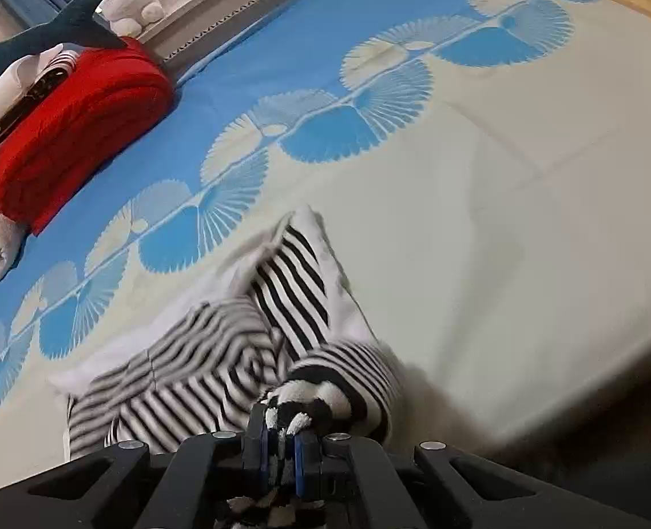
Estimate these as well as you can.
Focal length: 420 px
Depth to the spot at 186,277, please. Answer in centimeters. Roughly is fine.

Around 59 cm.

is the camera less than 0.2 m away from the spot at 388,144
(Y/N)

N

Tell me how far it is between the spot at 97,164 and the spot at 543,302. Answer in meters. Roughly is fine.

Roughly 1.09 m in a straight line.

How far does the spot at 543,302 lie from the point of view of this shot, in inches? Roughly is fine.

I'd estimate 14 in.

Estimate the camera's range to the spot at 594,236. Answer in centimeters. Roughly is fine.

I'd estimate 35 cm.

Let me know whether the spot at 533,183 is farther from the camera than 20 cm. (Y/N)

Y

